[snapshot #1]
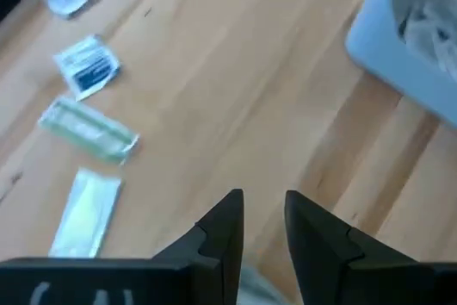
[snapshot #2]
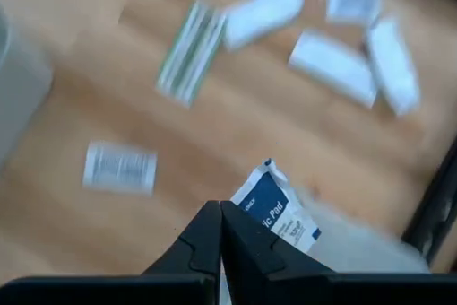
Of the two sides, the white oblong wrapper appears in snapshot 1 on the left.
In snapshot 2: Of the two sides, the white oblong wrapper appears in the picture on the right.
